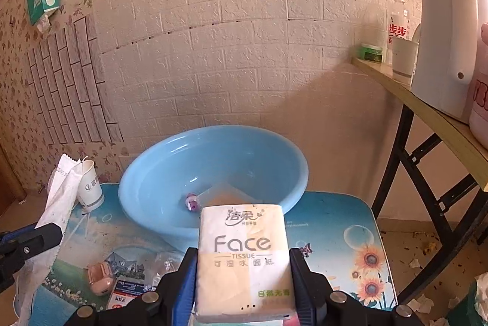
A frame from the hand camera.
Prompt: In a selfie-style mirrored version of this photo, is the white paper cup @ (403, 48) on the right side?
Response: no

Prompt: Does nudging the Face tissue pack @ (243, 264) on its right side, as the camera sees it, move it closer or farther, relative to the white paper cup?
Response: farther

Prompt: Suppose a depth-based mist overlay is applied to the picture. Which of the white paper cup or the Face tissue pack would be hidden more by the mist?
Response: the white paper cup

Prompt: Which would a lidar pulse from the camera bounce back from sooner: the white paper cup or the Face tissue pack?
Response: the Face tissue pack

